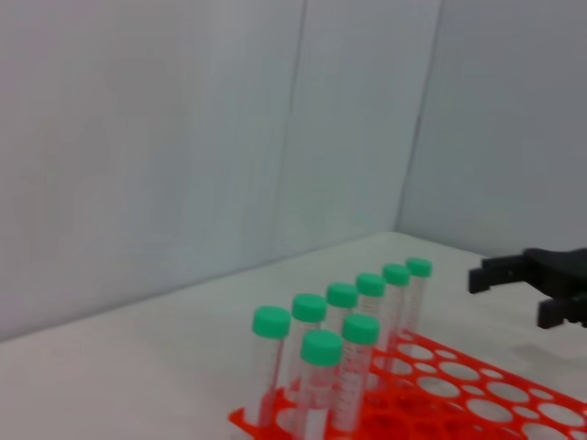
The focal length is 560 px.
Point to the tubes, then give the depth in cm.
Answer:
(321, 354), 27.2 cm

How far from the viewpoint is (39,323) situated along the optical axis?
49.5cm

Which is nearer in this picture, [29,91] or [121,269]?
[29,91]

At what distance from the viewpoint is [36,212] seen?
0.46m

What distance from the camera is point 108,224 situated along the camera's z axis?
20.52 inches

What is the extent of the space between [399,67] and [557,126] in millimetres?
254

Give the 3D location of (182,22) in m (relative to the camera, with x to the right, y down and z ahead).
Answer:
(-0.097, -0.186, 0.523)

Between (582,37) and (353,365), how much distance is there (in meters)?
0.73

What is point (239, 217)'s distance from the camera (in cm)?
66.7

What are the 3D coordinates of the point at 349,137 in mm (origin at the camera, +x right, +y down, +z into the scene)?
(91, -123, 811)

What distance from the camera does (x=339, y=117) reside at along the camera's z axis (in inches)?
30.47

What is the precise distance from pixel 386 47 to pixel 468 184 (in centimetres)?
27.6

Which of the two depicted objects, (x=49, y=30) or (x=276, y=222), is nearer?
(x=49, y=30)

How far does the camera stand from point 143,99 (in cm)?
51.2

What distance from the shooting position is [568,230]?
2.838 feet

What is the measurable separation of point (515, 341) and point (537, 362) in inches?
1.83

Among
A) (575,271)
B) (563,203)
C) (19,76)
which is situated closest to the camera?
(19,76)

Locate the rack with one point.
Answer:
(458, 394)

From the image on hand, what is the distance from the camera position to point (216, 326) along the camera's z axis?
543mm
